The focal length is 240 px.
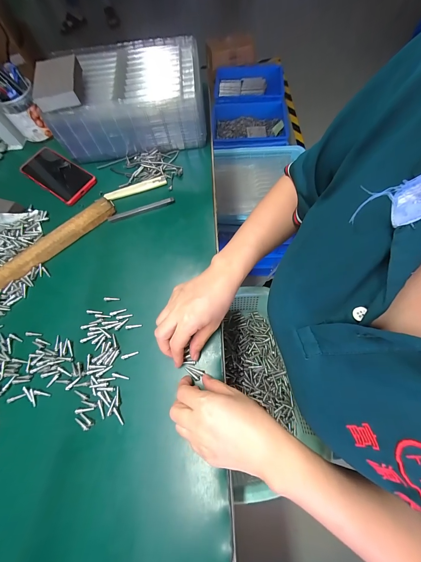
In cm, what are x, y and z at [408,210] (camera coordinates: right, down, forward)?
(12.0, -4.3, 14.5)

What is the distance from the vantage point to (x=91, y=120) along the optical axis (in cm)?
41.2

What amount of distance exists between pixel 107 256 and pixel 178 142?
26.4 cm

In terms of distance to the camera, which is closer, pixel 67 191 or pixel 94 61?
pixel 94 61

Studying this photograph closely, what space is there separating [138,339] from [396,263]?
316mm

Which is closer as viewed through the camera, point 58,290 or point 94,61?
point 58,290

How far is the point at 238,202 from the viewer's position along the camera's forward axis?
0.758 metres

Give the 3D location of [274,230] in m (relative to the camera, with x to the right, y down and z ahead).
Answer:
(0.090, -0.071, 0.338)

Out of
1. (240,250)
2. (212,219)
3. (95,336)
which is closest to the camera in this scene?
(240,250)

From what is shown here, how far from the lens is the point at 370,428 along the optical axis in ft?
0.567

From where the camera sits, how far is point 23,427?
1.047 ft

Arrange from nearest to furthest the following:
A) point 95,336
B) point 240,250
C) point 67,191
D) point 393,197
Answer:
point 393,197 → point 240,250 → point 95,336 → point 67,191

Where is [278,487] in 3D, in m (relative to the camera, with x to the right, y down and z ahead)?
(0.063, 0.191, 0.220)

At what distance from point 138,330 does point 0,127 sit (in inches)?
20.04

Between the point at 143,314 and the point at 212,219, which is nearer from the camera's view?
the point at 143,314

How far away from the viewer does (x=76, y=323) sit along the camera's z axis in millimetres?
366

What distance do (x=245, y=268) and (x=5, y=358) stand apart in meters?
0.376

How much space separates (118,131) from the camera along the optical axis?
1.426 ft

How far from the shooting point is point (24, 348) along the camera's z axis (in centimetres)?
35.9

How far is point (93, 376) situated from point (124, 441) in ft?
0.306

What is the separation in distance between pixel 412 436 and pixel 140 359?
0.298 m

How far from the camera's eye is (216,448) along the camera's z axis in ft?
0.782

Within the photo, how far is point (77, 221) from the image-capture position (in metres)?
0.420
